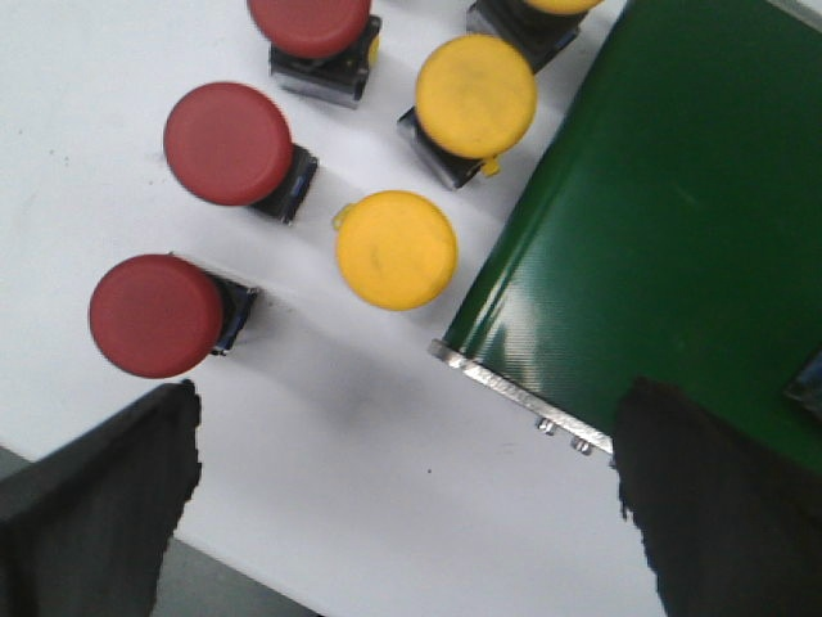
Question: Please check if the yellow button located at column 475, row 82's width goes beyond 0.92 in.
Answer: yes

